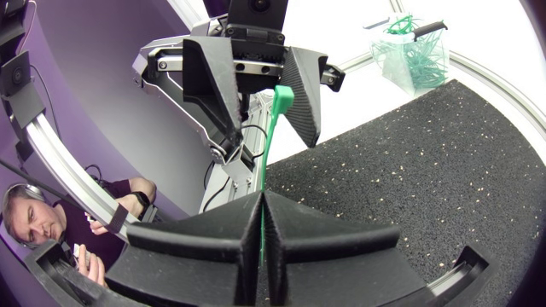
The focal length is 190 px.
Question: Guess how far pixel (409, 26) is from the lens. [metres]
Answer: Approximately 0.343 metres.

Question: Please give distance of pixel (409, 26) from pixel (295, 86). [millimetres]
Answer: I'd say 523 millimetres.

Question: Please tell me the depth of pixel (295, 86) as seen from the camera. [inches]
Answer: The camera is 4.5 inches from pixel (295, 86).

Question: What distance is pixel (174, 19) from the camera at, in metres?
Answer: Maybe 2.032 metres.

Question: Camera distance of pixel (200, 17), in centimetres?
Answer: Pixel (200, 17) sits about 57.1 centimetres away.

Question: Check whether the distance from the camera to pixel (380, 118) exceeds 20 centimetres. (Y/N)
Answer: Y

